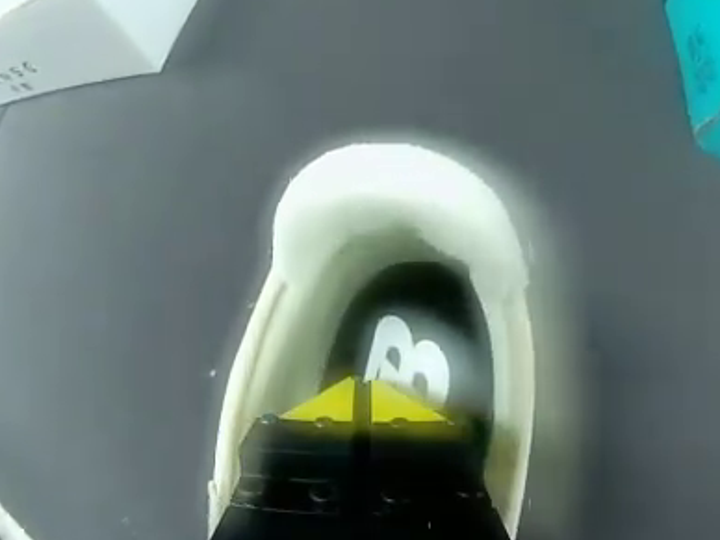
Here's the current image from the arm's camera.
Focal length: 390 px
> Okay, the point at x=644, y=308 versus the insole at pixel x=420, y=325: which one's closer to the camera? Answer in a sentence.
I'd say the insole at pixel x=420, y=325.
> Is the point at x=526, y=427 nearer than 15 centimetres to the camera or not?
yes
> Is the point at x=192, y=424 or the point at x=318, y=205 the nearer one? Answer in a sentence.
The point at x=318, y=205 is closest.
> What's the depth of the point at x=583, y=518 in this frame? (Unit: centimeters) Answer in a sentence.
I'd say 14.0 centimetres.
> From the camera's point of view, which is nearer: the point at x=262, y=524 or the point at x=511, y=153? Answer in a sentence.
It's the point at x=262, y=524.
